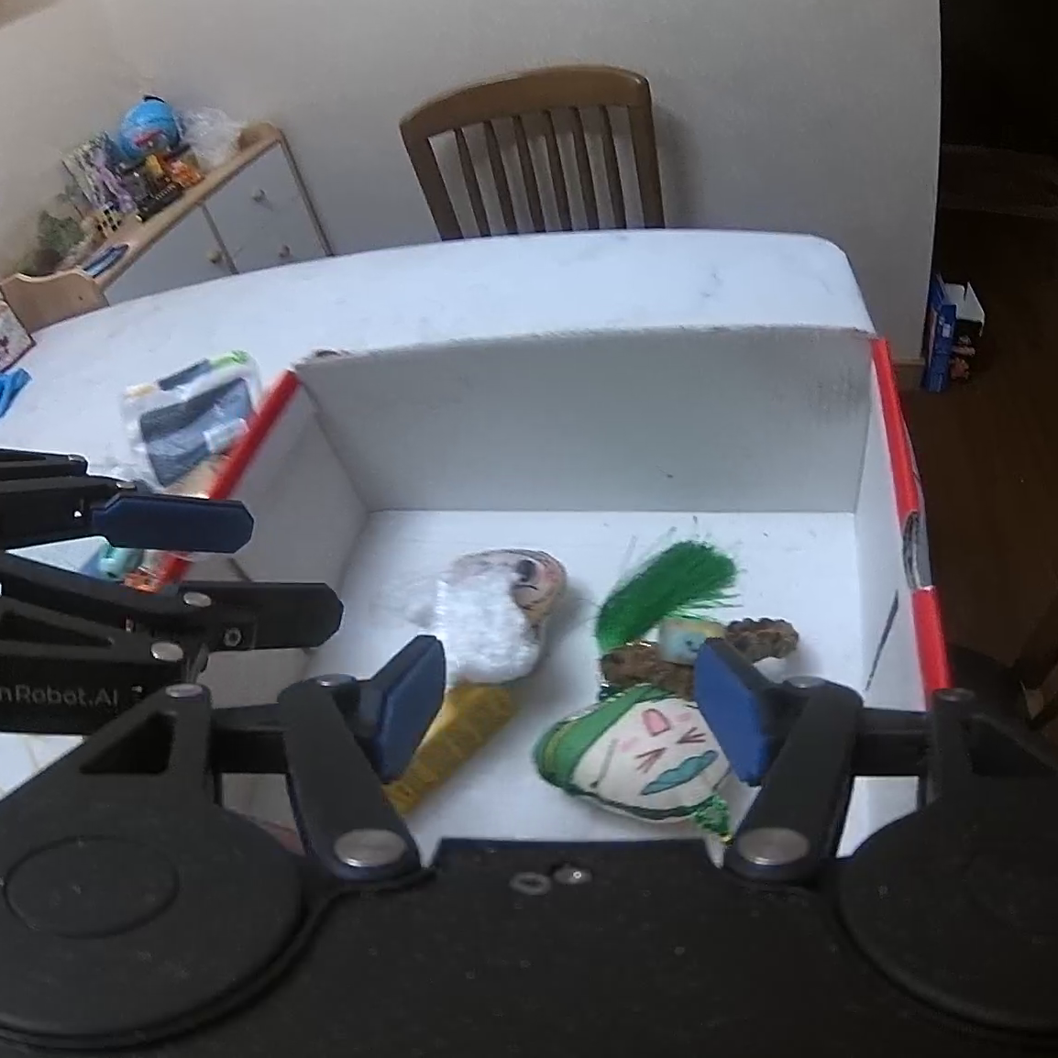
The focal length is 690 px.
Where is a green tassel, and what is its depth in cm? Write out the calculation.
Pixel: (688, 576)
Edges: (597, 615), (733, 561)
Size in the image = √((733 - 597)² + (615 - 561)²) = 146 px
Actual size ≈ 6.8 cm
Distance = focal length × actual size / size in the image = 690 × 6.8 / 146 = 32.1 cm
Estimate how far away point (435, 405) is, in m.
0.322
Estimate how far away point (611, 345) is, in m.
0.281
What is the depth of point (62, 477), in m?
0.170
